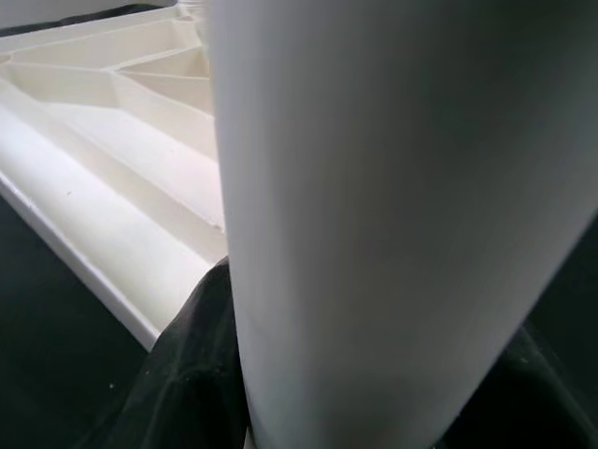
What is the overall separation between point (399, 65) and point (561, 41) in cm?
1.6

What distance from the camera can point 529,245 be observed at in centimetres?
5.1

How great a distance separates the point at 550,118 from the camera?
0.041 meters

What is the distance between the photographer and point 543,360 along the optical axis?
2.31 inches

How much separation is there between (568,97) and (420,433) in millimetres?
51

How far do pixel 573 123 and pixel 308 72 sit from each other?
0.099 feet

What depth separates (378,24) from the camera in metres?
0.038

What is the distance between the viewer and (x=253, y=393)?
61 millimetres

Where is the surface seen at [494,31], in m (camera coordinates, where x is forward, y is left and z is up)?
(0.037, -0.020, 0.019)

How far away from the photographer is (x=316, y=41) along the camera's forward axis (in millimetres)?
41

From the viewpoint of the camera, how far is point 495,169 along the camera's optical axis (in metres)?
0.044

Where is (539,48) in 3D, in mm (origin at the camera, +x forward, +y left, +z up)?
(38, -25, 18)

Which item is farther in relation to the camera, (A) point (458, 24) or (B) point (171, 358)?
(B) point (171, 358)

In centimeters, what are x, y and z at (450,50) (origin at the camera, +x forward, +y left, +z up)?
(3.8, -1.6, 1.8)

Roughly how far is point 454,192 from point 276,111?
0.024 m

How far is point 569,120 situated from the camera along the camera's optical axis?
0.041 meters

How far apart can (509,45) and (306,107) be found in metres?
0.022

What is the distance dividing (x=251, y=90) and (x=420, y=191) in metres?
0.025

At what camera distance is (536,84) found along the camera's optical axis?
0.130 ft
